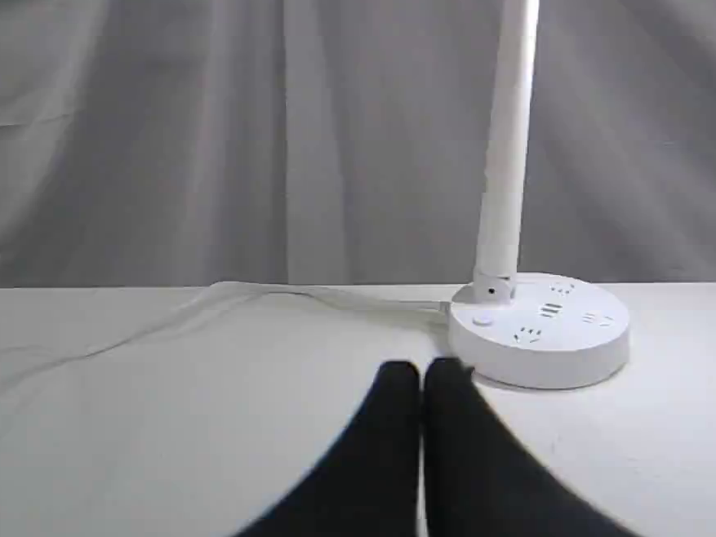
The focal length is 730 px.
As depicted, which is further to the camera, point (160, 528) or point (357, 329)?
point (357, 329)

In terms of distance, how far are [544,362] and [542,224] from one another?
3.310 feet

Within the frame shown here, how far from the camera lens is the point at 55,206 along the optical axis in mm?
1479

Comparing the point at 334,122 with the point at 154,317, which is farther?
the point at 334,122

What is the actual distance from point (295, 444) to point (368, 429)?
1.339 feet

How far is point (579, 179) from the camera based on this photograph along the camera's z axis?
1.465 metres

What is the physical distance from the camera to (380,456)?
0.085 meters

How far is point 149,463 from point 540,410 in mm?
259

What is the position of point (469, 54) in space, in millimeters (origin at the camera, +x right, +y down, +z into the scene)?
(213, -409, 1377)

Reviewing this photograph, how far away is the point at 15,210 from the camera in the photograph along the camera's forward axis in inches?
59.00

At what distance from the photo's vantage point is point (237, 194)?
4.660 feet

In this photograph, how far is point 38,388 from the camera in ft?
1.856

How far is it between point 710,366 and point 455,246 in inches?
35.28

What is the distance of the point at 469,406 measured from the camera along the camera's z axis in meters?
0.101

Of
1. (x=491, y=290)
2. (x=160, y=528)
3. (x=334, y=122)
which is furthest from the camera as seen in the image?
(x=334, y=122)

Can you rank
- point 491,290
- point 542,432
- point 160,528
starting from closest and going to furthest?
point 160,528 < point 542,432 < point 491,290

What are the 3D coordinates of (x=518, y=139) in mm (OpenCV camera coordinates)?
(121, -98, 544)

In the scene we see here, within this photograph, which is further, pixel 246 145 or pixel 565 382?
pixel 246 145

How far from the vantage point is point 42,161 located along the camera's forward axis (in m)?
1.460

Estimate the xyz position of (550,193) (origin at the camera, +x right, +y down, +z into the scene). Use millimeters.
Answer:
(393, -152, 1474)

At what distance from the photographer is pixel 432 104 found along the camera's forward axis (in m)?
1.382

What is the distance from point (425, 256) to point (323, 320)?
81.3 cm

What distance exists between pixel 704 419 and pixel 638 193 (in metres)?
1.074
